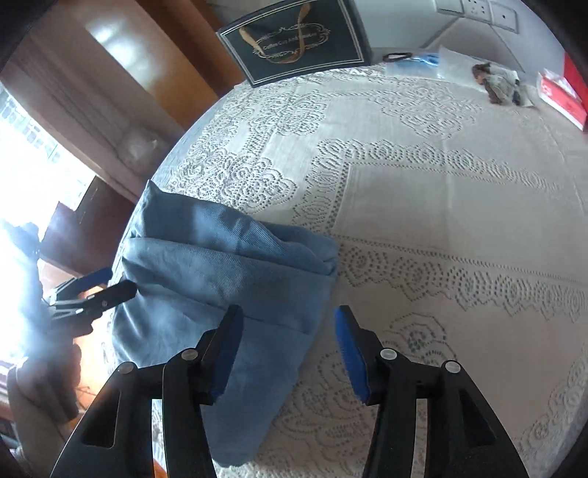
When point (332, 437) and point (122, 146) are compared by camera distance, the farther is point (122, 146).
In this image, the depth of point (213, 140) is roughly 39.0 centimetres.
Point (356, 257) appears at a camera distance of 18.6 centimetres.
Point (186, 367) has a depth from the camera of 6.6 centimetres.
